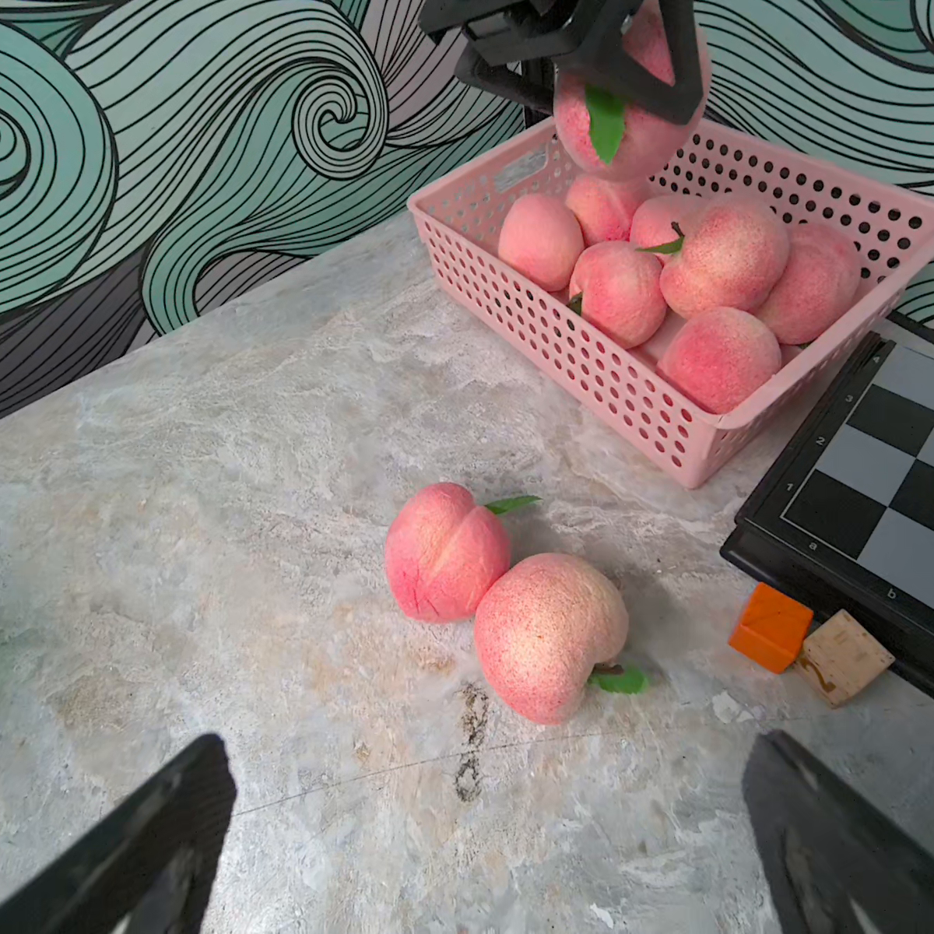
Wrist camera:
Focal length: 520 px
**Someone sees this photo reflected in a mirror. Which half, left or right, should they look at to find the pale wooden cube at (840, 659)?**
left

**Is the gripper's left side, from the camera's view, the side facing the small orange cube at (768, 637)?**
no

